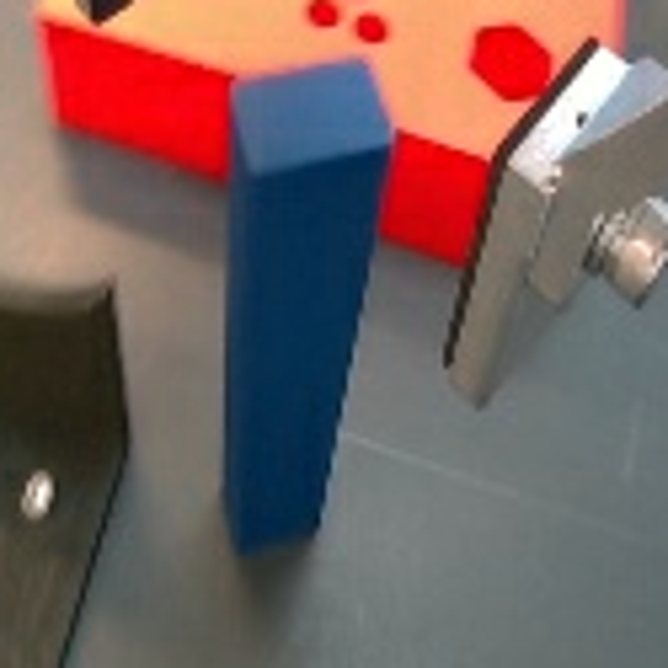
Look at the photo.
Input: distance camera the surface at x=638, y=2
Output: That's 44.4 cm.
Input: In three-dimensional space, how far apart are the surface at x=611, y=585 and the surface at x=195, y=659?
Output: That's roughly 14.8 cm.
Input: Of the surface at x=195, y=659 and the surface at x=355, y=382, is the latter farther from the camera?
Output: yes
